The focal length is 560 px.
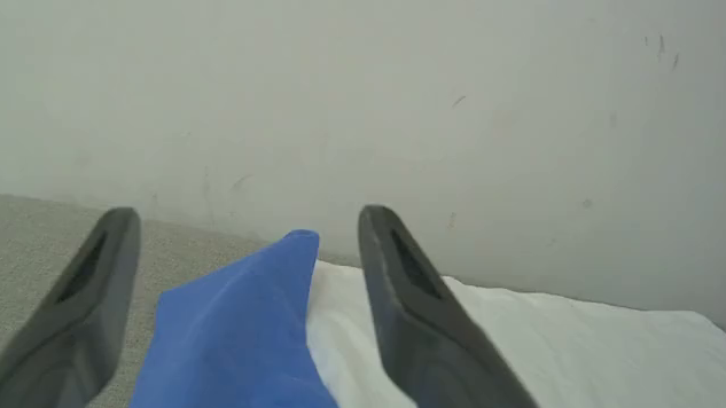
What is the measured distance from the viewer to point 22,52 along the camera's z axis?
0.524 meters

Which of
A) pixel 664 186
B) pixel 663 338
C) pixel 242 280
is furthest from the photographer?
pixel 664 186

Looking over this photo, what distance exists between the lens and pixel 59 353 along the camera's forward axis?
0.069m

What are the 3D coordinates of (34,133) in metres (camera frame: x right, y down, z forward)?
(-0.357, -0.075, 0.567)

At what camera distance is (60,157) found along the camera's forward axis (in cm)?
58.1

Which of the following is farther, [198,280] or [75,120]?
[75,120]

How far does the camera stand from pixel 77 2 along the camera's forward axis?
1.651ft

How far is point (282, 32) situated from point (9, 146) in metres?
0.336

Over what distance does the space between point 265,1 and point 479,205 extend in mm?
298

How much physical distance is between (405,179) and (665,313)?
25.3cm

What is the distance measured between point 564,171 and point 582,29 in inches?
5.50

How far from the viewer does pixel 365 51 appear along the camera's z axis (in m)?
0.532

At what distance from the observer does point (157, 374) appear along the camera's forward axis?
0.289m

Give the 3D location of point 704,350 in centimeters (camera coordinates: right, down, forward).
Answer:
(20.8, 8.8, 39.2)

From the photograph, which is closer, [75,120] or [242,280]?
[242,280]

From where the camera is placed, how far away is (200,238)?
42.1 centimetres

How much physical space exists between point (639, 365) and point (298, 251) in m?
0.211

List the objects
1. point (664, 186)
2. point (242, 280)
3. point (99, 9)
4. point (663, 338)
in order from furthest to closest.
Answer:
point (664, 186) → point (99, 9) → point (663, 338) → point (242, 280)

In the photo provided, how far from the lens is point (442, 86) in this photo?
550 mm

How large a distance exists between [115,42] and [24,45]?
10.0 cm

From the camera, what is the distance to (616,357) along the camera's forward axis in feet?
1.202

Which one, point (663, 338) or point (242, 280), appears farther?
point (663, 338)

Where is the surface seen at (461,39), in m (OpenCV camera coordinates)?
(0.090, -0.153, 0.529)
